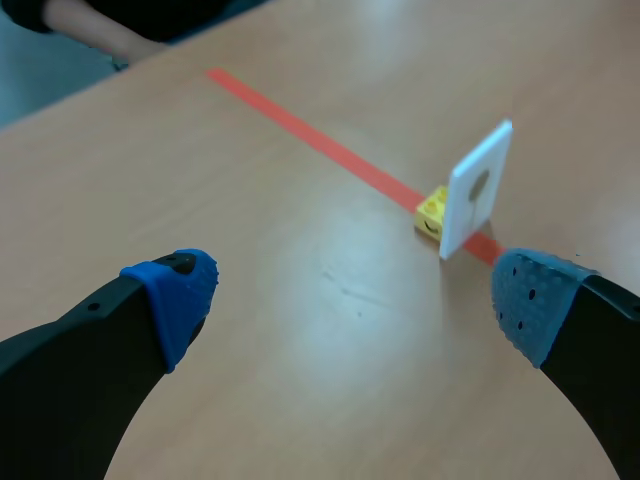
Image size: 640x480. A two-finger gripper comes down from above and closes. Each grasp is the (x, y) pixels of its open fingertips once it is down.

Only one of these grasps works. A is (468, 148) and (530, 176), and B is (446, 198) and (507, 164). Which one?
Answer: A

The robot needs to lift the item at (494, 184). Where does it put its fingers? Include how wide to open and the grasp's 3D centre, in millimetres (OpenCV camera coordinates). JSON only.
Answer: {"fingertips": [[433, 175], [520, 194]], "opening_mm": 54, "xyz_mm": [98, -41, 253]}

